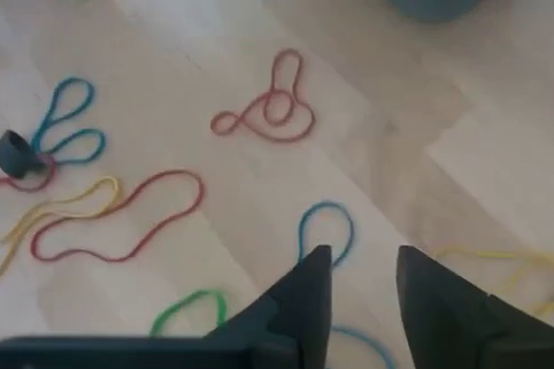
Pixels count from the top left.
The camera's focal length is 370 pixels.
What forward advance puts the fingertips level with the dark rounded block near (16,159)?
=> The dark rounded block near (16,159): 0.186 m.
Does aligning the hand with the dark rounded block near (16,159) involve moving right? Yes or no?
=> No.
